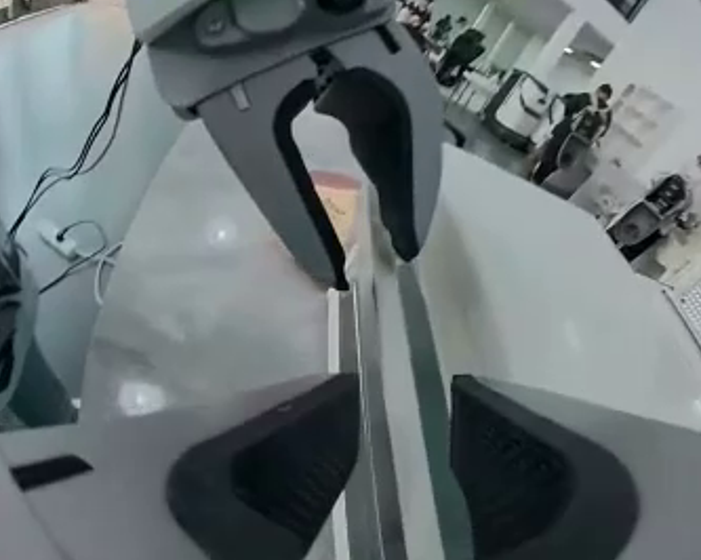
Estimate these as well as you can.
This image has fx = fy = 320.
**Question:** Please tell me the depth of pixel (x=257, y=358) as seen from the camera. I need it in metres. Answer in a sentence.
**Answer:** I'd estimate 0.36 meters.

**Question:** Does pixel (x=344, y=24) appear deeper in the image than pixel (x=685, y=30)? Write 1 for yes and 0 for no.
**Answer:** 0

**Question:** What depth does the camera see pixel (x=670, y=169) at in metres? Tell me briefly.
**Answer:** Somewhere near 2.18 meters.

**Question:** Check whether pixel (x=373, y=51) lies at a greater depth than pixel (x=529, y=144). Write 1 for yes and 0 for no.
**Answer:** 0

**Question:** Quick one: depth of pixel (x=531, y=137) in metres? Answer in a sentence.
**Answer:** Its depth is about 3.90 meters.

